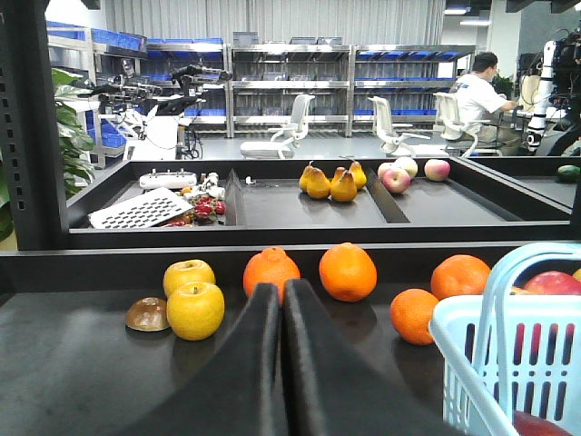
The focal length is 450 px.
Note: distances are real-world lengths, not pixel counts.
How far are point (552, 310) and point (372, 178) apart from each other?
3.366 feet

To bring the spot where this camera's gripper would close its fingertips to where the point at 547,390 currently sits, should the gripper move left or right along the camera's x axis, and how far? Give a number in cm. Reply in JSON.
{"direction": "right", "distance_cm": 27.0}

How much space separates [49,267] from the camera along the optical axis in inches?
29.96

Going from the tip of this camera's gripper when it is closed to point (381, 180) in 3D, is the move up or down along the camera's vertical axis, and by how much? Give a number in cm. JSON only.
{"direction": "up", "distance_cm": 8.9}

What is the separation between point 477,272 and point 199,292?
0.415m

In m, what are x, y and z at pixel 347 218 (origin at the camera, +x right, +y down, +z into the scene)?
(0.172, 0.051, 1.165)

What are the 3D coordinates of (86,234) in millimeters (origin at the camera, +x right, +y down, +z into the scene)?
(-369, 68, 864)

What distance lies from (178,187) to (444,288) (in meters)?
0.876

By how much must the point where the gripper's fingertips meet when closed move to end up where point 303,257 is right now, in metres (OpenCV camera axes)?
(0.040, 0.073, 0.670)

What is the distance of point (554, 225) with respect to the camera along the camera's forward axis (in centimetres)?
92.8

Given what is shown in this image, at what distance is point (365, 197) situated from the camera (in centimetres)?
135.5

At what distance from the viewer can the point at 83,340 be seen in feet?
2.083

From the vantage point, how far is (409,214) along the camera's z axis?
1.200 metres

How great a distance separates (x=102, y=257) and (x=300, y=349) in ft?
2.462

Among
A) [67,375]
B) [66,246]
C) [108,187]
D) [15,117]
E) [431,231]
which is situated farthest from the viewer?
[108,187]

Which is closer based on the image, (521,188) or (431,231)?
(431,231)

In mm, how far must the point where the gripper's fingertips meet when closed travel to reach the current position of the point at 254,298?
22

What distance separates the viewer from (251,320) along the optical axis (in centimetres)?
9.3

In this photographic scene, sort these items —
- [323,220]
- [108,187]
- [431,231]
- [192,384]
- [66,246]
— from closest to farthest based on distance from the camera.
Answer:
1. [192,384]
2. [66,246]
3. [431,231]
4. [323,220]
5. [108,187]

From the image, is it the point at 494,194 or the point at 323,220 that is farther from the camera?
the point at 494,194

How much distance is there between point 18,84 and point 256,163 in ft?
2.928

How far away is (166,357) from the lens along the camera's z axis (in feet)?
1.958

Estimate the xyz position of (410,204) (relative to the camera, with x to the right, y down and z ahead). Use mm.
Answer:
(370, 17, 1283)

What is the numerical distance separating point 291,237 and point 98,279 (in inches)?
14.18

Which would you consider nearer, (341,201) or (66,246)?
(66,246)

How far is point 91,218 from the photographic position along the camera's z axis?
1.092 metres

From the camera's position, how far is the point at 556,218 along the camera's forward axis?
1.036 meters
